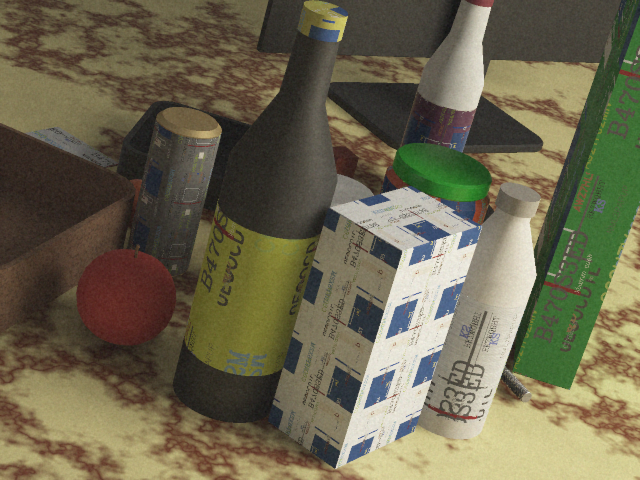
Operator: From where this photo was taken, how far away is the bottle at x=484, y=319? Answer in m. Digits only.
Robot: 1.120
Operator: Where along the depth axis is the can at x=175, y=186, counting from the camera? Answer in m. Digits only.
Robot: 1.232
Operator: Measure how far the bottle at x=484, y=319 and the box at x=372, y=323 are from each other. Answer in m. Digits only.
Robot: 0.115
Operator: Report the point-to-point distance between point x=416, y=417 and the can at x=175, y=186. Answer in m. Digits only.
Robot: 0.267
